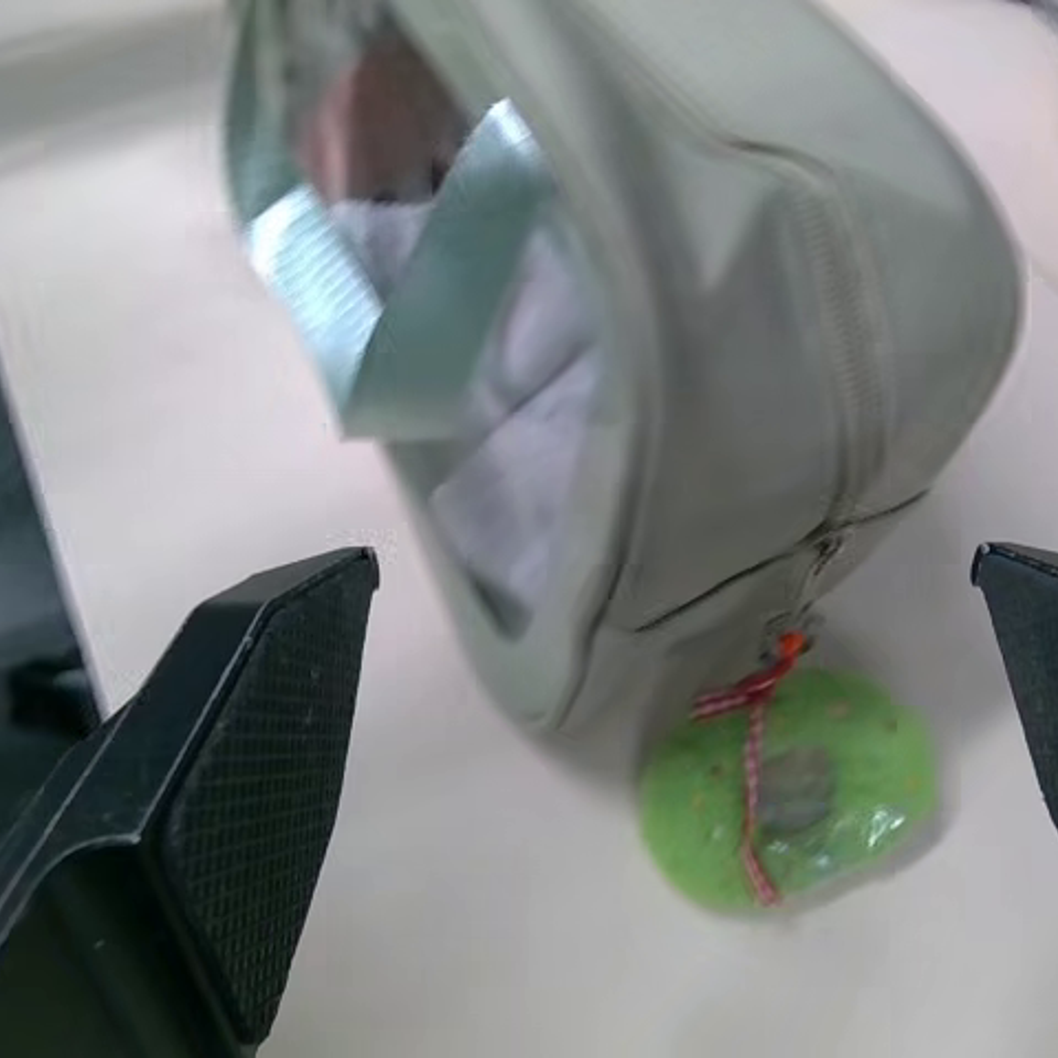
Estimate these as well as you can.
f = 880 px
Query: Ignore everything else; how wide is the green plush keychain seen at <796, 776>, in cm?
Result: About 5.5cm across.
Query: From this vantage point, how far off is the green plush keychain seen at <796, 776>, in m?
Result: It's roughly 0.233m from the lens.
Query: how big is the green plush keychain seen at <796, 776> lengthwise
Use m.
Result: About 0.078m, I think.
